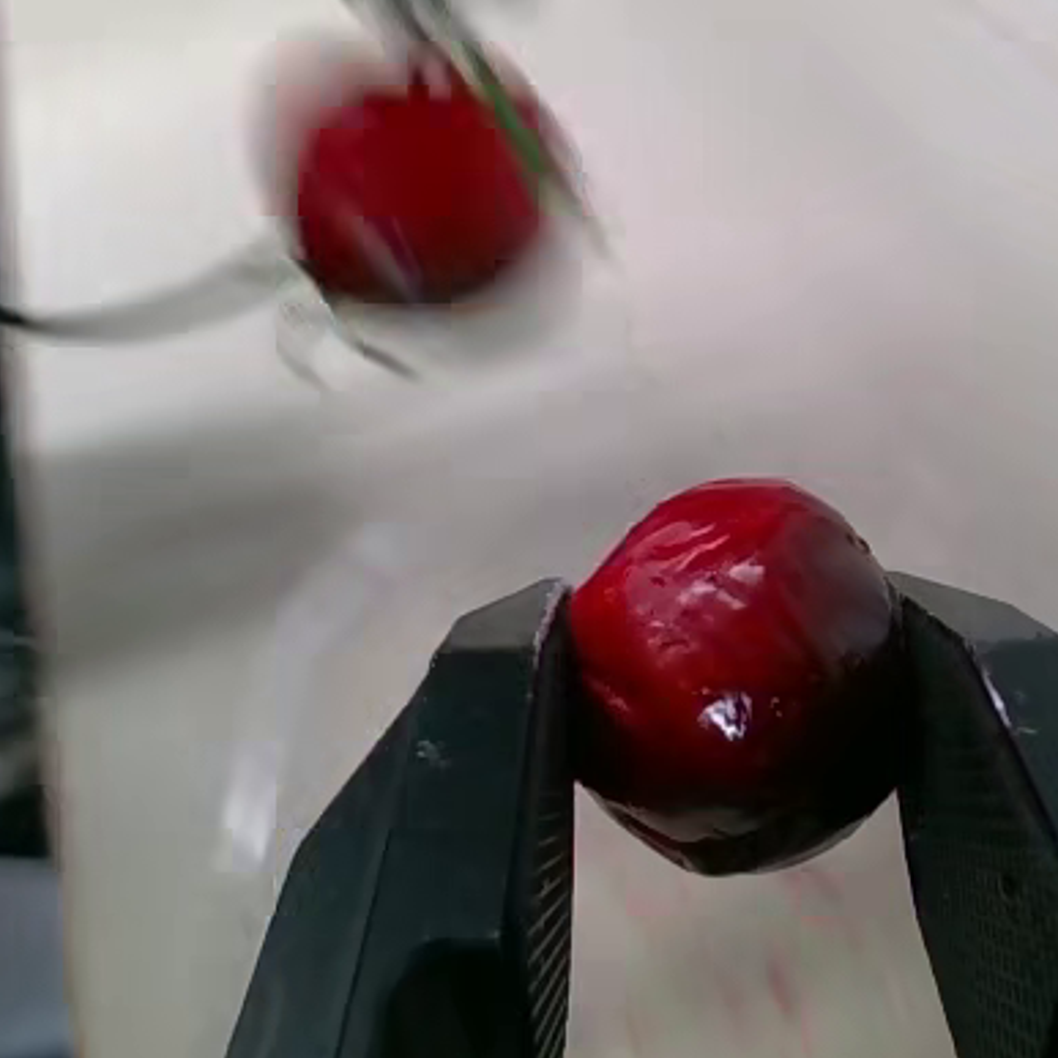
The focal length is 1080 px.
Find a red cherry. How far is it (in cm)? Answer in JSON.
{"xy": [739, 624], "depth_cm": 8.0}
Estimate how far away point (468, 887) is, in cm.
6.0
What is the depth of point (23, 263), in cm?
40.0
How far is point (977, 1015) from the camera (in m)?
0.071
